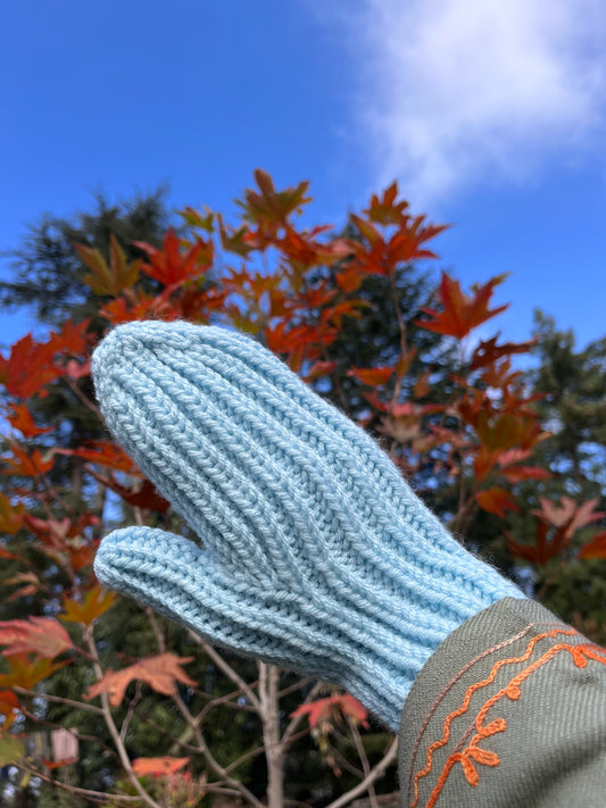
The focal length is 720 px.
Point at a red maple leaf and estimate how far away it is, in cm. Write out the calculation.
Pixel: (462, 308)
Opposite edges: (422, 326), (506, 276)
Size in the image = √((506 − 422)² + (326 − 276)²) = 98 px
Physical size ≈ 8.7 cm
Depth = focal length × physical size / size in the image = 720 × 8.7 / 98 = 63.9 cm
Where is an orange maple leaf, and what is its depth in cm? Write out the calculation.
Pixel: (143, 673)
Opposite edges: (85, 693), (192, 660)
Size in the image = √((192 − 85)² + (693 − 660)²) = 112 px
Physical size ≈ 9.3 cm
Depth = focal length × physical size / size in the image = 720 × 9.3 / 112 = 59.8 cm
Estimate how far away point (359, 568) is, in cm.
41.4
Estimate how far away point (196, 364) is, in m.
0.420
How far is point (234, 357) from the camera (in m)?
0.429
